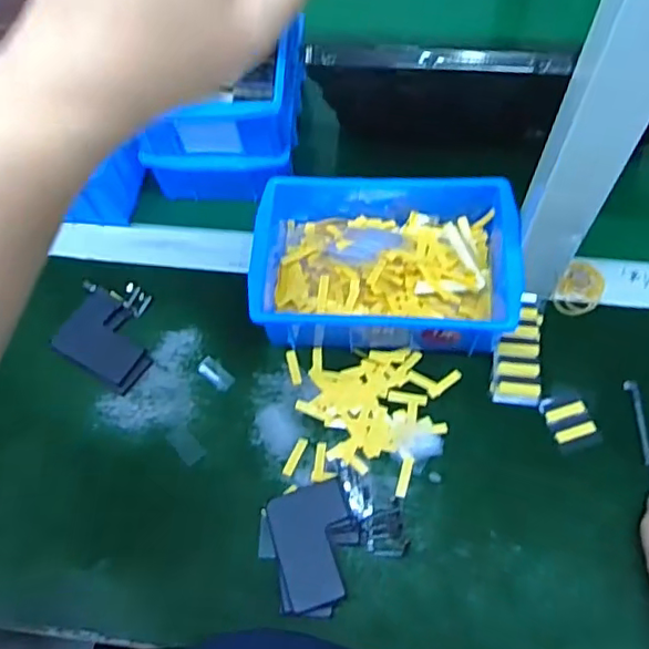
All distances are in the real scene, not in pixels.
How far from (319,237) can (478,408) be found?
0.194 metres

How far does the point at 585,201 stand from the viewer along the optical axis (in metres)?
0.404

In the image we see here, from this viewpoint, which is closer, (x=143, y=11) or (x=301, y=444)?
(x=143, y=11)

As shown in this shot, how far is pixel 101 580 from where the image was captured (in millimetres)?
437

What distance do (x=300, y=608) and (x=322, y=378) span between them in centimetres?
17.1

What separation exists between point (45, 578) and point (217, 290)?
25.4cm

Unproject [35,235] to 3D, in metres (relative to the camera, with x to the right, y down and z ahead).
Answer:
(-0.114, -0.035, 0.242)

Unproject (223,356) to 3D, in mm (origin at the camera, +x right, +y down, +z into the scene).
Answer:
(-84, 26, 511)

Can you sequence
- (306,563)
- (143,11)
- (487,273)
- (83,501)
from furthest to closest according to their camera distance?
(487,273), (83,501), (306,563), (143,11)

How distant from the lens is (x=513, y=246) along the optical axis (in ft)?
1.537

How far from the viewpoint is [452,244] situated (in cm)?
50.6

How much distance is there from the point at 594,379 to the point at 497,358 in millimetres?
75

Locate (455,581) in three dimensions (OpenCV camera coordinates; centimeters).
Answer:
(9.1, 17.9, 42.6)

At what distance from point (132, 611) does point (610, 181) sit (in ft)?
1.409

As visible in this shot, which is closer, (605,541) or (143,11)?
(143,11)

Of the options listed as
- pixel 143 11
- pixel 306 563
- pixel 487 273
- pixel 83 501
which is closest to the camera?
pixel 143 11

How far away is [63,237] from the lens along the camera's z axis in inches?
21.91

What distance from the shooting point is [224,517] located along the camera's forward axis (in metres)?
0.456

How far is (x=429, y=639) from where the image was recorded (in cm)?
41.0

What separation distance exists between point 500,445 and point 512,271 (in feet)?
0.431

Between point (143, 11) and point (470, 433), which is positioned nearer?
point (143, 11)

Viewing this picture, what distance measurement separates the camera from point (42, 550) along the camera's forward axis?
1.449 feet

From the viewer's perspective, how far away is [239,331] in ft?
1.694
